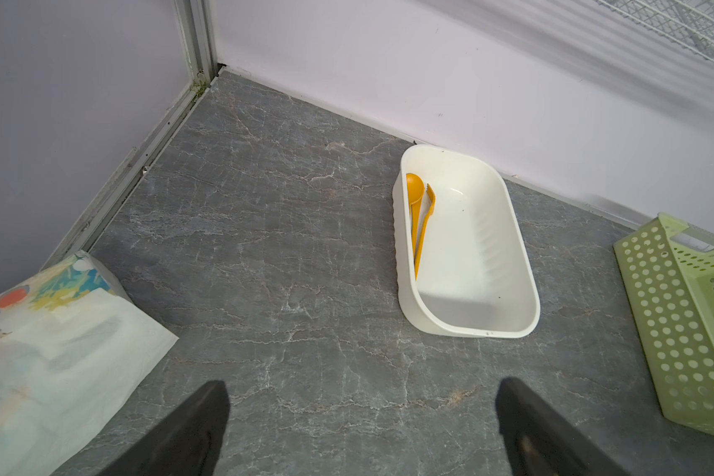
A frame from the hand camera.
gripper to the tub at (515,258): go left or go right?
right
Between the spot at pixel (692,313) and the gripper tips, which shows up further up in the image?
the spot at pixel (692,313)
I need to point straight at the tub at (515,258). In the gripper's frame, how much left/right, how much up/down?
209 mm right and 100 mm down
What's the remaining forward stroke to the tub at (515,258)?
roughly 252 mm
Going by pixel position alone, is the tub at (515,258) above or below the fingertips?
above
